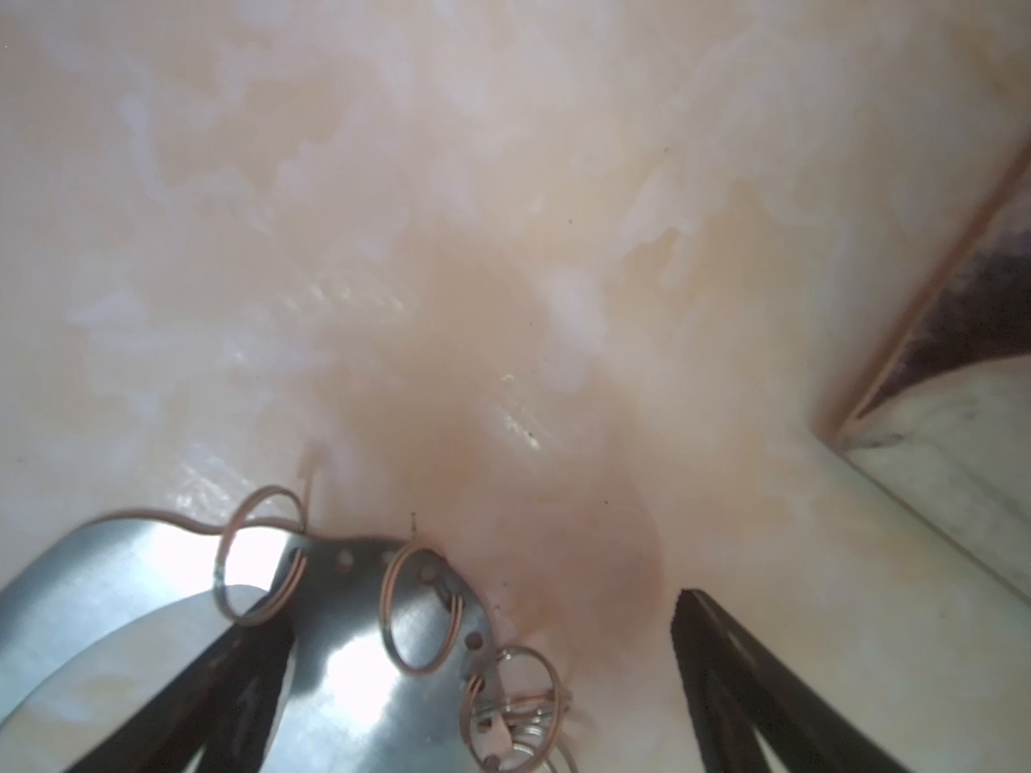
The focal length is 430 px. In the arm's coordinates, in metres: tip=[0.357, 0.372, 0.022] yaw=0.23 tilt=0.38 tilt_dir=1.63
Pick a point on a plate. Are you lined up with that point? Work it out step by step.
Plate: pixel (366, 668)
Spot straight below the gripper: (474, 591)
Gap right in the picture ≈ -0.025 m
Gap up in the picture ≈ -0.017 m
Picture right, in the arm's axes = (cos(yaw), sin(yaw)) = (cos(0.23), sin(0.23)) = (0.974, 0.228)
Picture up, in the arm's axes = (-sin(yaw), cos(yaw)) = (-0.228, 0.974)
Move = gap right × picture right + gap up × picture up = -0.025 × (0.974, 0.228) + (-0.017) × (-0.228, 0.974) = (-0.020, -0.022) m
Goal = tip + move = (0.357, 0.372) + (-0.020, -0.022) = (0.337, 0.350) m
Distance to move = √((-0.020)² + (-0.022)²) = 0.030 m
Lined up (within 0.02 m)? 0.030 ≥ 0.02, so no
